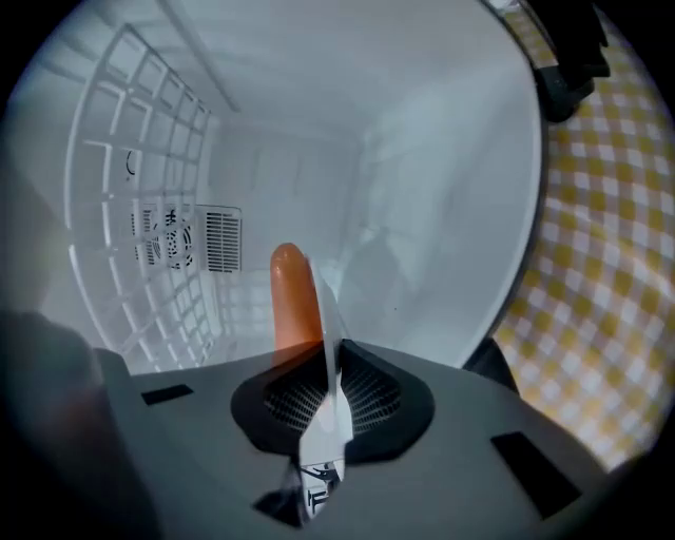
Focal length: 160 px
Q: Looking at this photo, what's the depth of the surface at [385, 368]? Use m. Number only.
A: 0.07
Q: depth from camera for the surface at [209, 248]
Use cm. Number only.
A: 18
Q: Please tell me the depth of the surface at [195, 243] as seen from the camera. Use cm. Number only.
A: 16
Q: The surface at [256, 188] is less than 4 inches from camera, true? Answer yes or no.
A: no
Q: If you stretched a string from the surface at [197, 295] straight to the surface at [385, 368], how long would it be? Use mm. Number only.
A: 264
